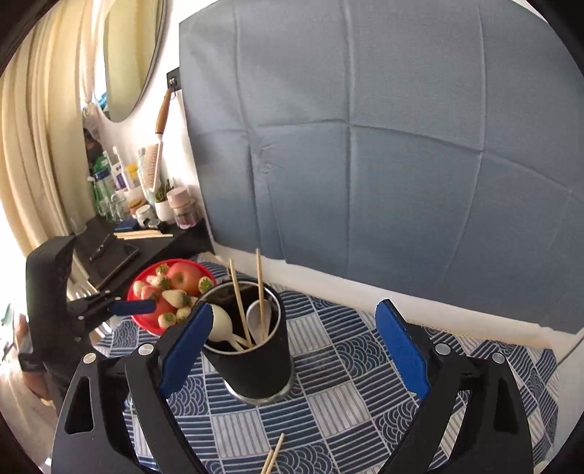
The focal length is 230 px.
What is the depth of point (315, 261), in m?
0.48
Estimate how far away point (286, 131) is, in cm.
34.3
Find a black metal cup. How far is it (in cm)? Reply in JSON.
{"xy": [258, 376], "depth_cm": 21.6}
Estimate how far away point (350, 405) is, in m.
0.25
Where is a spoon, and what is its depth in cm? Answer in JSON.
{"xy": [258, 330], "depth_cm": 25.6}
